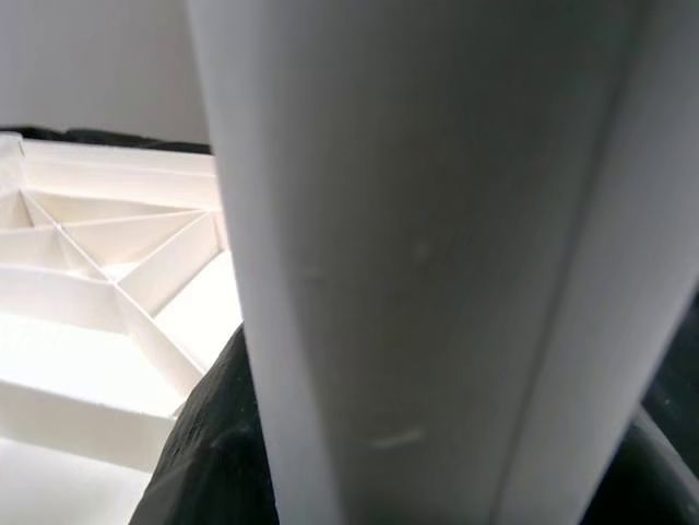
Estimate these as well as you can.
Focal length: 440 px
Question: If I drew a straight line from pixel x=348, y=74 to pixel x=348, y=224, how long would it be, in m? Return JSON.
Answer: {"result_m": 0.016}

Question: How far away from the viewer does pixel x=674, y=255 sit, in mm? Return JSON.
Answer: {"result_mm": 63}

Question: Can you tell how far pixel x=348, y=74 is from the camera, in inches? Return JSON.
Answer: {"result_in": 1.8}

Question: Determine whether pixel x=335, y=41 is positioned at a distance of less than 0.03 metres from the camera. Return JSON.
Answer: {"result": false}

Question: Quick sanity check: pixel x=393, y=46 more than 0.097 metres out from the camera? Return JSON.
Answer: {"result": false}

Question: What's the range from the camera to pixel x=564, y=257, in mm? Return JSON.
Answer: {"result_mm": 49}

